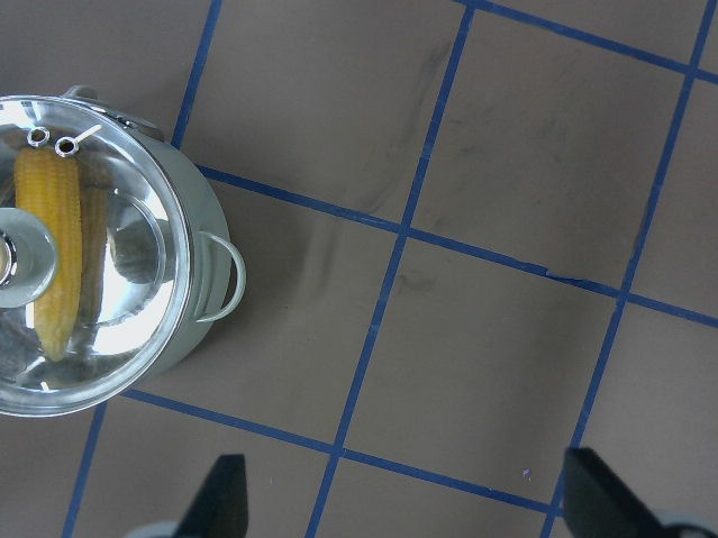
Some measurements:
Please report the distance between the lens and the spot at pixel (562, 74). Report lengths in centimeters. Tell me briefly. 51.8 centimetres from the camera.
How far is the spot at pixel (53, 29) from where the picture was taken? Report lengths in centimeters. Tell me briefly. It's about 50.9 centimetres away.
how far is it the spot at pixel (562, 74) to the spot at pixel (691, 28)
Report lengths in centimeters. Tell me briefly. Around 14.1 centimetres.
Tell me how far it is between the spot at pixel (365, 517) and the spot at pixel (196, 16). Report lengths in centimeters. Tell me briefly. That's roughly 53.6 centimetres.
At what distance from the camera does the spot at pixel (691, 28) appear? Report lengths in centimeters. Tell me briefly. That's 51.6 centimetres.
